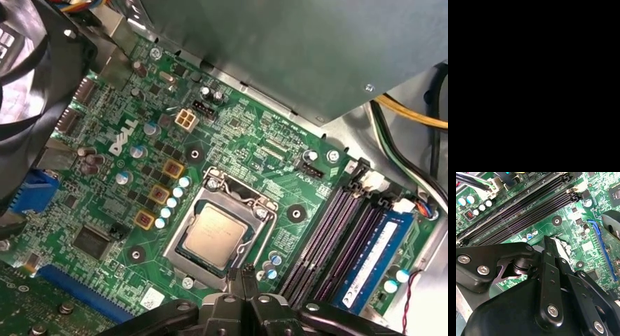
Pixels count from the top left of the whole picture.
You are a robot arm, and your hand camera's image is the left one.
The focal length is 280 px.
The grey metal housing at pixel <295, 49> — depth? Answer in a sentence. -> In this image, the depth of the grey metal housing at pixel <295, 49> is roughly 117 mm.
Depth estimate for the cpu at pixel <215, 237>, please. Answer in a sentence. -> The camera is separated from the cpu at pixel <215, 237> by 172 mm.
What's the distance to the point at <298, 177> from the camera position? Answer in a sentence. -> The camera sees the point at <298, 177> at a depth of 178 mm.
